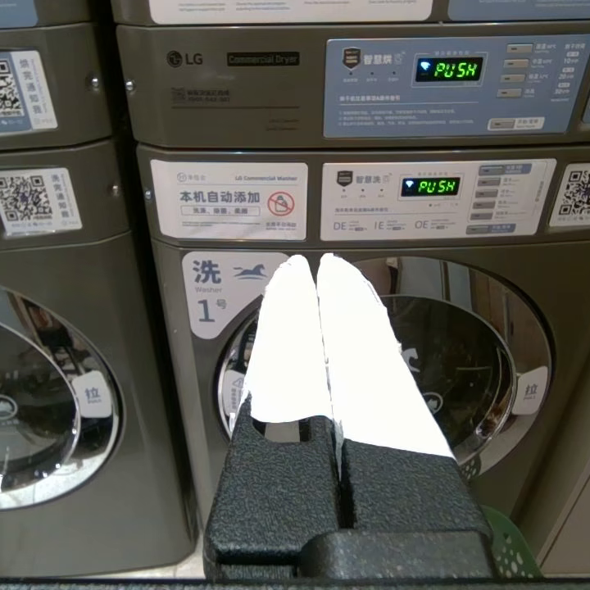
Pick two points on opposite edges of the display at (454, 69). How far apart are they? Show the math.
Physical size ≈ 6.9 cm
Edges: (415, 69), (482, 69)
Apparent size = 482 - 415 = 67 px
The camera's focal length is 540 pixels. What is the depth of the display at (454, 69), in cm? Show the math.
Depth = focal length · physical size / apparent size = 540 · 6.9 / 67 = 55.6 cm
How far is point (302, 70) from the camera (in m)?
0.546
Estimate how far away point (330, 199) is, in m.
0.631
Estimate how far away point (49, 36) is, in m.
0.552
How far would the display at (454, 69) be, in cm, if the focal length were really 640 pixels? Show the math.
Depth = focal length · physical size / apparent size = 640 · 6.9 / 67 = 65.9 cm
